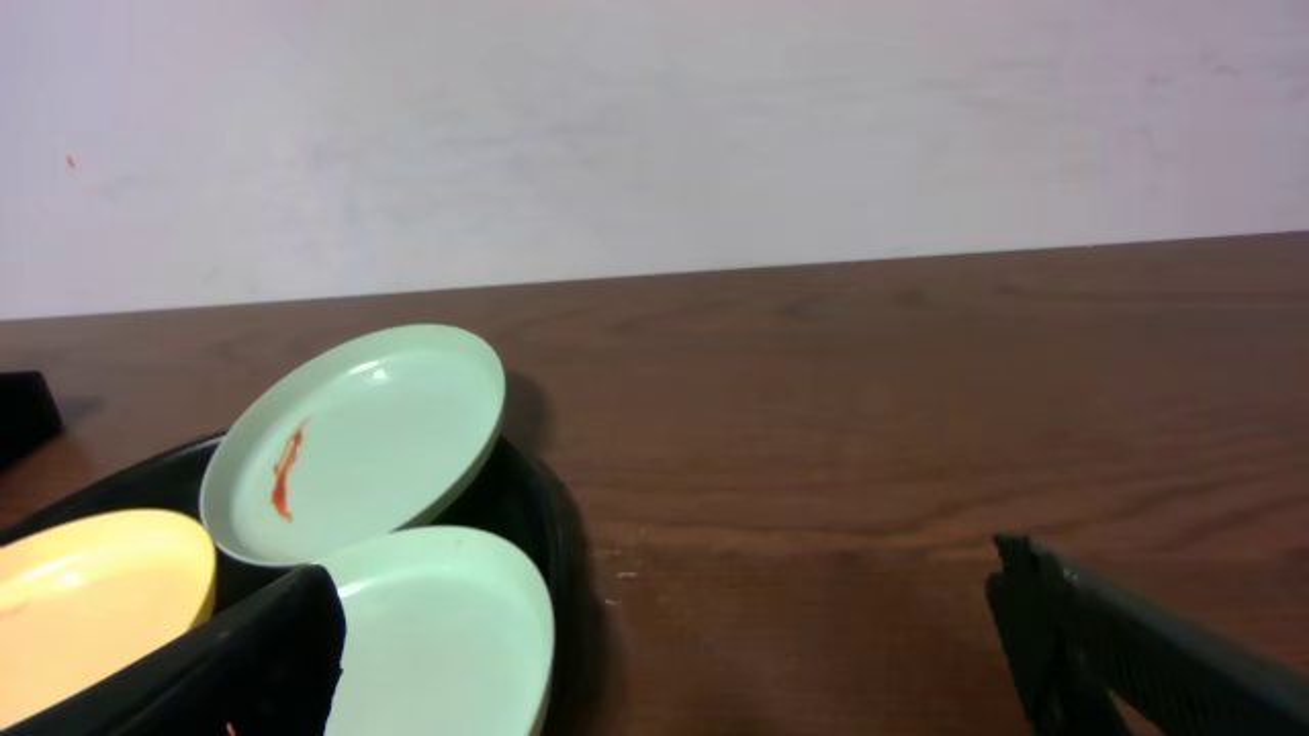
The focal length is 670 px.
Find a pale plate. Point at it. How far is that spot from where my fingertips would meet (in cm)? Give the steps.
Where the fingertips would meet: at (647, 609), depth ≈ 9.5 cm
Pale plate: at (389, 405), depth ≈ 42.2 cm
Forward = object depth - fingertip depth = 42.2 - 9.5 = 32.7 cm
Right of the fingertips ≈ -16.5 cm
Down from the fingertips ≈ -0.9 cm
Distance = sqrt(forward^2 + right^2 + down^2) = sqrt(32.7^2 + (-16.5)^2 + (-0.9)^2) = 36.6 cm
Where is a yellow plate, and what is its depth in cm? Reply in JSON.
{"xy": [107, 579], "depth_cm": 35.1}
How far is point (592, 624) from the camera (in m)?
0.29
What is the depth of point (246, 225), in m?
0.66
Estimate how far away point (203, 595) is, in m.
0.31
